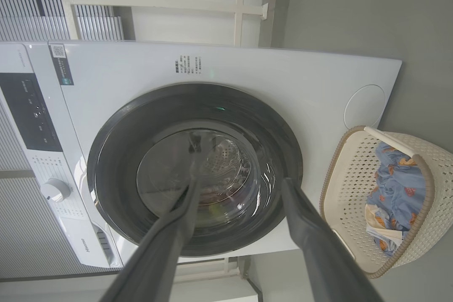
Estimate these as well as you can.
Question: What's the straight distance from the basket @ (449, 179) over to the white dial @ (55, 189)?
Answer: 71.6 centimeters

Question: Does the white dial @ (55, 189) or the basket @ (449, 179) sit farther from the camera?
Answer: the white dial

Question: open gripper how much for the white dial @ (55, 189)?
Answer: 5.5 centimeters

